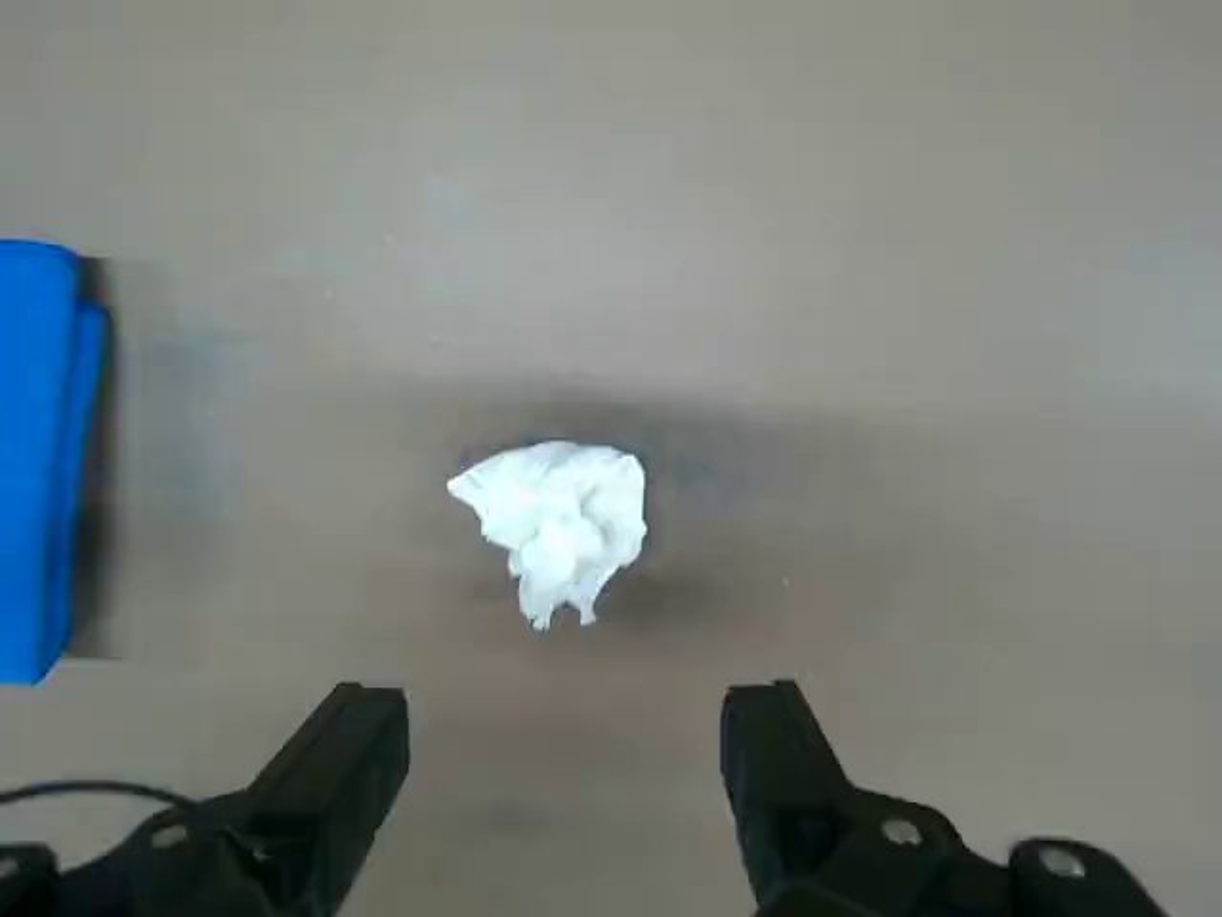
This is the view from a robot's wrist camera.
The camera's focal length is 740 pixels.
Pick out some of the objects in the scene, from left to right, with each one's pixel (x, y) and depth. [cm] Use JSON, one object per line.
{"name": "folded blue cloth", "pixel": [52, 342], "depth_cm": 29.7}
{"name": "crumpled white tissue", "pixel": [568, 514], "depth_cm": 30.6}

